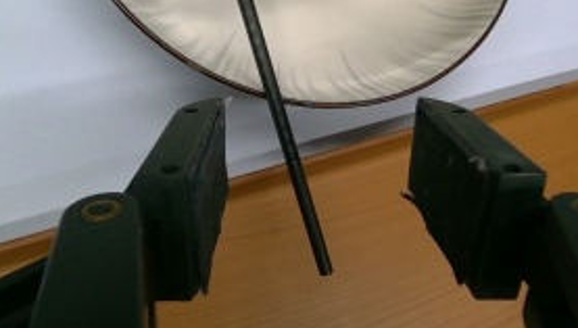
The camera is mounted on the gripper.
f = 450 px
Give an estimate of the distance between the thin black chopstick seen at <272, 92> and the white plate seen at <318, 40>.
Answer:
5cm
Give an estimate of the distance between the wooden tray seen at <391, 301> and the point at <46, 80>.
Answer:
15cm
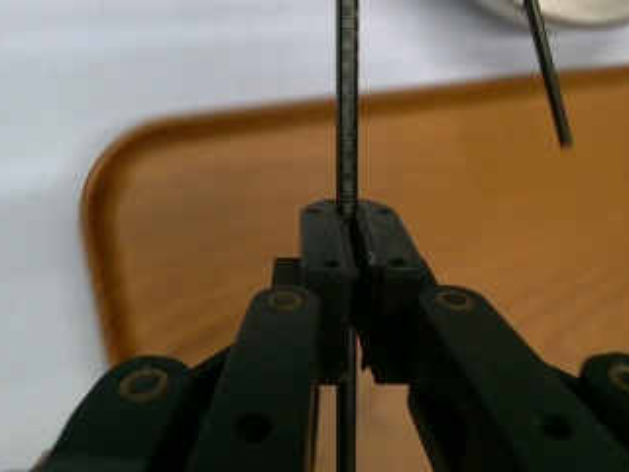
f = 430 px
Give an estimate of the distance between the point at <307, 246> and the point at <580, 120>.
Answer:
19cm
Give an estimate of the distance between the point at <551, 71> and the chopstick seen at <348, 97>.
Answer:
12cm
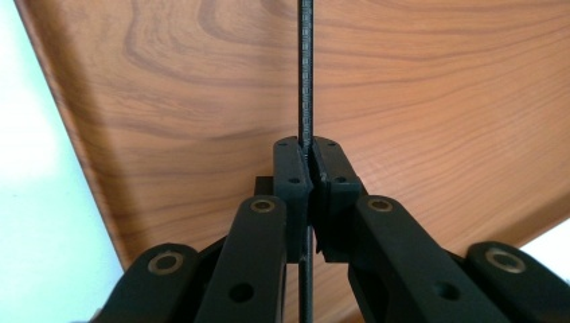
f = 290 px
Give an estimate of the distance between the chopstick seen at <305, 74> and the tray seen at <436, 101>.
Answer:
9cm
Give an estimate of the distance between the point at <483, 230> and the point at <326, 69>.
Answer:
12cm
